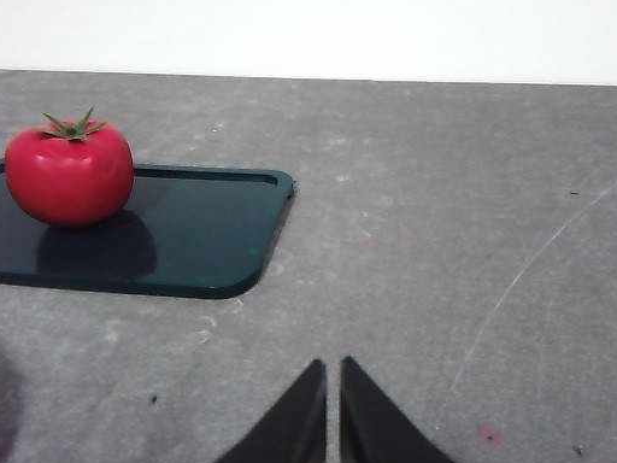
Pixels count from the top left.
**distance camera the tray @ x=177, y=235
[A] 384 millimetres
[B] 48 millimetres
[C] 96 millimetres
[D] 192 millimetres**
[A]

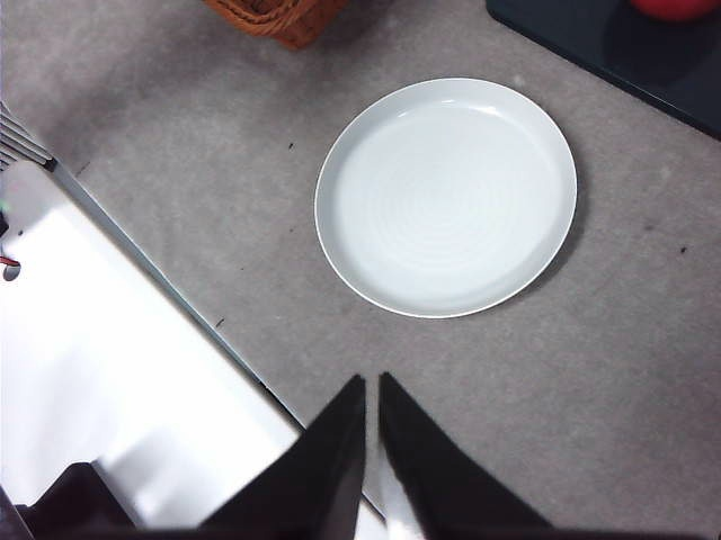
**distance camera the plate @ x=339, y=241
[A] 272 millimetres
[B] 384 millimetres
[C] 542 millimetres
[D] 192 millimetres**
[B]

